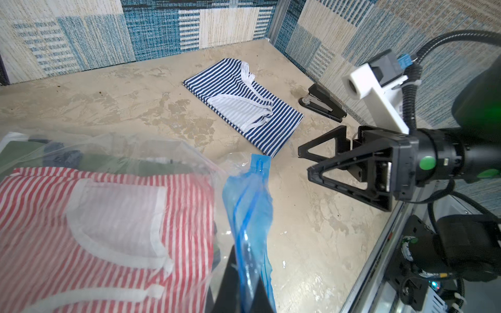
Let me know the depth of the black stapler located at (319, 101). Answer in cm. Digits only.
55.3
